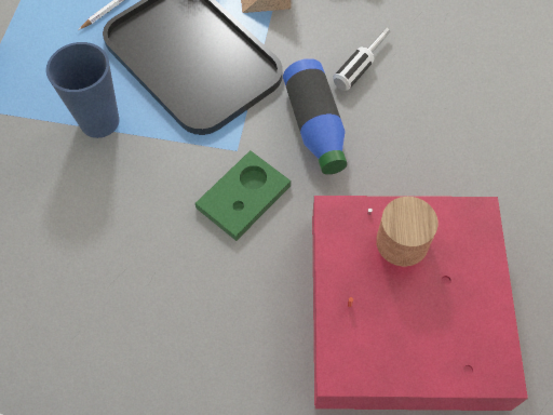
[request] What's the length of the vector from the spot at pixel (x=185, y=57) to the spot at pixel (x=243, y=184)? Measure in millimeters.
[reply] approx. 196 millimetres
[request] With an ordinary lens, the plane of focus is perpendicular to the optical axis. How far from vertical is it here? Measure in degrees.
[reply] approx. 63°
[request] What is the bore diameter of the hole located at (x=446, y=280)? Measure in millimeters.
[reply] approx. 10 millimetres
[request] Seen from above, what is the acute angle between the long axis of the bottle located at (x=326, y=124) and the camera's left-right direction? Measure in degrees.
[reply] approx. 76°
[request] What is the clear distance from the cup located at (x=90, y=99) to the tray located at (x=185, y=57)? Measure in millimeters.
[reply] approx. 44 millimetres
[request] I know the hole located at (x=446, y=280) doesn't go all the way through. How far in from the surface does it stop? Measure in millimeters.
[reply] approx. 4 millimetres
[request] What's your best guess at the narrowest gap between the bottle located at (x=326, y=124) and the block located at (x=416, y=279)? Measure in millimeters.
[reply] approx. 48 millimetres
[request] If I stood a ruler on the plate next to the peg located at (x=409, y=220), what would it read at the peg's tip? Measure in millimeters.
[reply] approx. 48 millimetres
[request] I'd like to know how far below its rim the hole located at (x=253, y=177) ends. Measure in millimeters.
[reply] approx. 11 millimetres
